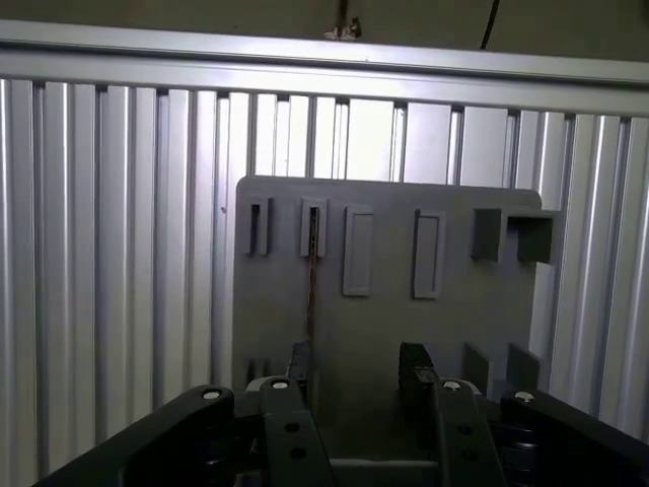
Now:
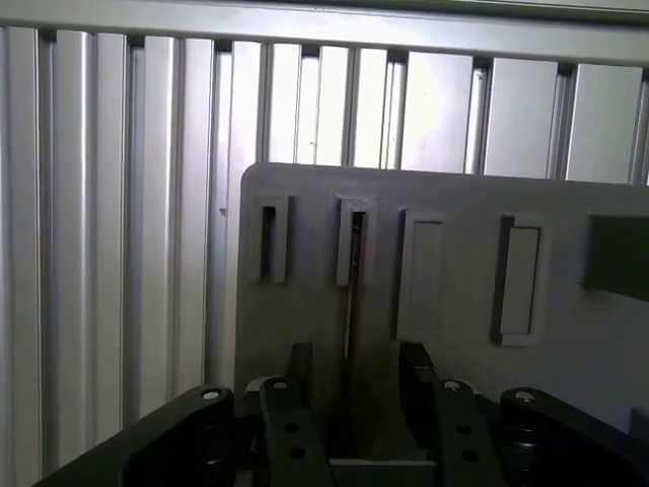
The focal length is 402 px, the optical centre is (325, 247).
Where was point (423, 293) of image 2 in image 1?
[361, 262]
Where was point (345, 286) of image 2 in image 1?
[306, 257]
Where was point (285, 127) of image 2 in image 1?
[266, 150]
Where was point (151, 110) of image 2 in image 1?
[173, 139]
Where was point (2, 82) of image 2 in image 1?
[70, 121]
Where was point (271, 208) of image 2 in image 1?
[256, 206]
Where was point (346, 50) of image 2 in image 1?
[307, 98]
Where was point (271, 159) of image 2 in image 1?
[256, 173]
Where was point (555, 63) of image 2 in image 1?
[449, 106]
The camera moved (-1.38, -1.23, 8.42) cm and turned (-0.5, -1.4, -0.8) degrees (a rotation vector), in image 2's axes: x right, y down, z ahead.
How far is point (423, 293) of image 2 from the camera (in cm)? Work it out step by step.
Match in image 1: (361, 262)
Lens distortion: small
Corrected for the turn = (361, 262) rotated by (0.5, 1.4, 0.8) degrees = (371, 259)
Shift in x = 371 - 423 = -52 px
Pixels from centre = 371 - 325 = 46 px
Depth = (focal length * move right - pixels from centre * move ahead) / shift = (402 * (-1.38) - 46 * 8.42) / (-52) = (-554.76 - 387.32) / (-52) = -942.08 / (-52) = 18.1 cm
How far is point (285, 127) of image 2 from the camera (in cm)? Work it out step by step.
Match in image 1: (266, 150)
Lens distortion: small
Corrected for the turn = (266, 150) rotated by (0.5, 1.4, 0.8) degrees = (277, 146)
Shift in y = 146 - 127 = 19 px
Pixels from centre = 146 - 247 = -101 px
Depth = (focal length * move down - pixels from centre * move ahead) / shift = (402 * (-1.23) - (-101) * 8.42) / 19 = (-494.46 - (-850.42)) / 19 = 355.96 / 19 = 18.7 cm
